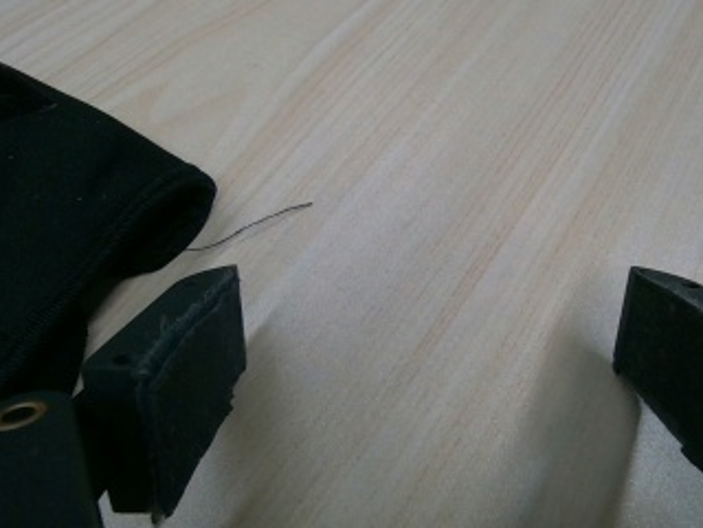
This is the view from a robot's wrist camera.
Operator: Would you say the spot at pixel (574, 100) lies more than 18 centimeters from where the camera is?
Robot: Nope.
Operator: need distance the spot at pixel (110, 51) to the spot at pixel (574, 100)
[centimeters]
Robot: 14.6 centimeters.
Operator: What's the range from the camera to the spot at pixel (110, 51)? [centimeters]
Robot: 15.8 centimeters.
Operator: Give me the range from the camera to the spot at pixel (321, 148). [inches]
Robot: 5.3 inches.
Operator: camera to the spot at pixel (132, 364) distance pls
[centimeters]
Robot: 6.3 centimeters.
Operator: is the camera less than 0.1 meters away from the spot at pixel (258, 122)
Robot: Nope.
